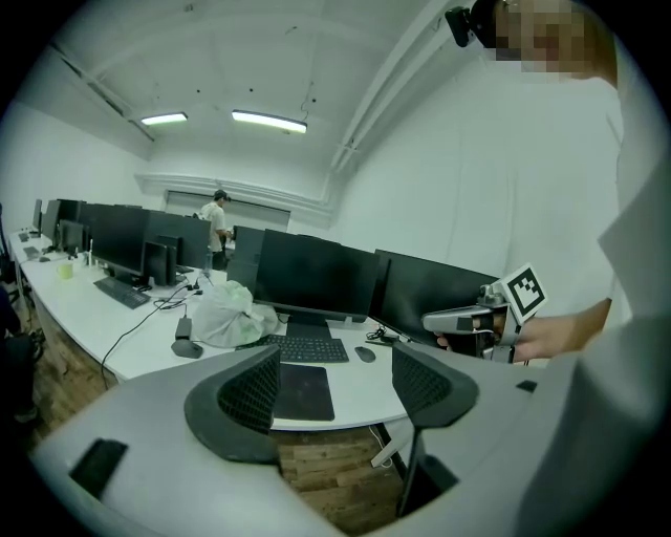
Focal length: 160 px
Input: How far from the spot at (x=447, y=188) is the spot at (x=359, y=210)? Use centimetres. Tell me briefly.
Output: About 147 centimeters, straight-line.
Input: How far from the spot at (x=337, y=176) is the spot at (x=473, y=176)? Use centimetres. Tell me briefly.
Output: About 305 centimeters, straight-line.
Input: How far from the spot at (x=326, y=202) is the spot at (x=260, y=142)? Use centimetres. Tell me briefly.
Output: About 202 centimeters, straight-line.
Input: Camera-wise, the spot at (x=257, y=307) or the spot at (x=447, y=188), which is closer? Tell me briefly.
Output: The nearer one is the spot at (x=257, y=307).
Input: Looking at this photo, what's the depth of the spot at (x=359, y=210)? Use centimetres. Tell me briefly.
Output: 216 centimeters or so.
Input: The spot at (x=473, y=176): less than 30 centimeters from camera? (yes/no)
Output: No
